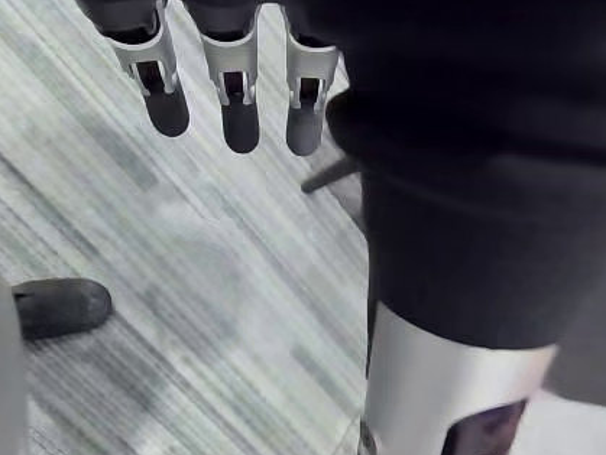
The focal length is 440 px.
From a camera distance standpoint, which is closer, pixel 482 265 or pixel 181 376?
pixel 482 265

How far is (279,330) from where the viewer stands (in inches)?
27.86

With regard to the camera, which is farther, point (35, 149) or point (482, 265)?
point (35, 149)

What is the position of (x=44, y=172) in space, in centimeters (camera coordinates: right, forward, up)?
(-32.9, 57.5, 7.1)

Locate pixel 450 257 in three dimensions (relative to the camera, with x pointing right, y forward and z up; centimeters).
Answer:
(2.2, 6.5, -0.4)

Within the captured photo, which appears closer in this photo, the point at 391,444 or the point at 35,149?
the point at 391,444

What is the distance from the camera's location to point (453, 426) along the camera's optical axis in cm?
8.2

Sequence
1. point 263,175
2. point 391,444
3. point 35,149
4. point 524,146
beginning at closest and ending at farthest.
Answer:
point 524,146 < point 391,444 < point 35,149 < point 263,175

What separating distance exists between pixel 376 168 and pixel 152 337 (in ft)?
2.028

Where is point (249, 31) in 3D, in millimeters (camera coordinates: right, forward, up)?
(-17, 136, 62)

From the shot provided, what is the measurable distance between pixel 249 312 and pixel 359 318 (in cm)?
20.9

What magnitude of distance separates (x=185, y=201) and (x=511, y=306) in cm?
62.4

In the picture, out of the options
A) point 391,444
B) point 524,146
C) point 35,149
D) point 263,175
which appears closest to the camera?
point 524,146

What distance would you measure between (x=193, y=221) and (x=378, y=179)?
0.616m

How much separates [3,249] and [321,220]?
448 mm

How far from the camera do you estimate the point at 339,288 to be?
766mm

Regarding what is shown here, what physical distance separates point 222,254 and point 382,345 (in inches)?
23.78

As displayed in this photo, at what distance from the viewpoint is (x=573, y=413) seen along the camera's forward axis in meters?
0.584

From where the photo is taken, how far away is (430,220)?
0.063m

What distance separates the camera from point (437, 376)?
7.8cm

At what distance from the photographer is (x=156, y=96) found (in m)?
0.152

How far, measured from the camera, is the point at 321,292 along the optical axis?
0.749 meters

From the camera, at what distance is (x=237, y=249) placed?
0.685m
